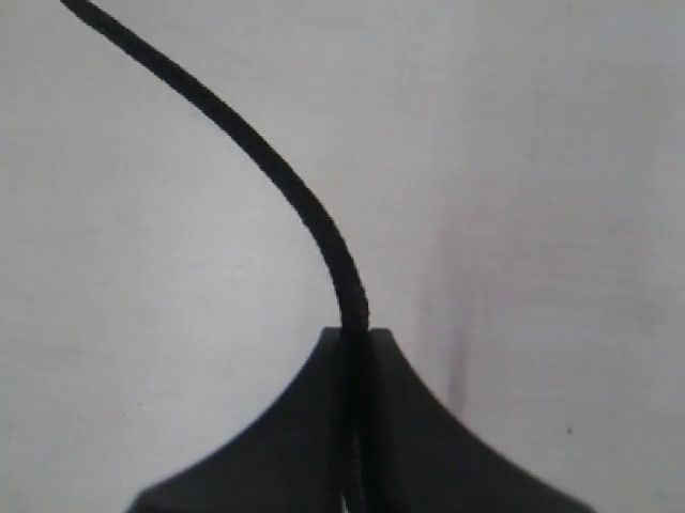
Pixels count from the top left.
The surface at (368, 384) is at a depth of 9.4 cm.
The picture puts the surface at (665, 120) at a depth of 23.2 cm.
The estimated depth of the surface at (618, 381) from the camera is 22.4 cm.
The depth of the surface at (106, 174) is 24.4 cm.
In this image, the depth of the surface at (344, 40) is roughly 24.4 cm.
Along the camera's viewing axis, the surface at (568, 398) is 22.6 cm out.
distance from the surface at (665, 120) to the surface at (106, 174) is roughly 25.0 cm
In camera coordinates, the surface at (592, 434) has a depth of 22.5 cm.
